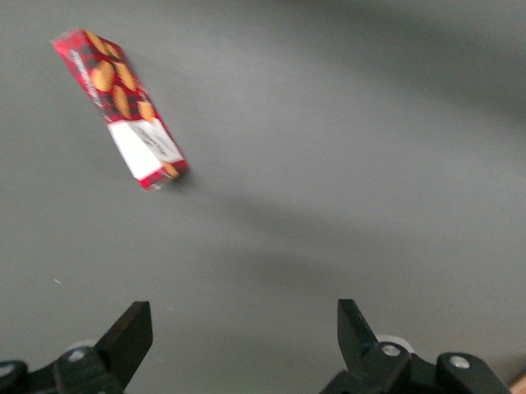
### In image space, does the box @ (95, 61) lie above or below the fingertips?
The box @ (95, 61) appears above the fingertips in the camera image.

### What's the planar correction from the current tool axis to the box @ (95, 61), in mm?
In the gripper's frame, pointing the fingers straight at the box @ (95, 61) calls for a shift of 198 millimeters left and 186 millimeters up.

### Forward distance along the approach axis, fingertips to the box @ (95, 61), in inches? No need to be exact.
For the fingertips to be even with the box @ (95, 61), the arm must advance 11 inches.

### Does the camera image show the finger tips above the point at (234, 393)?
Yes.

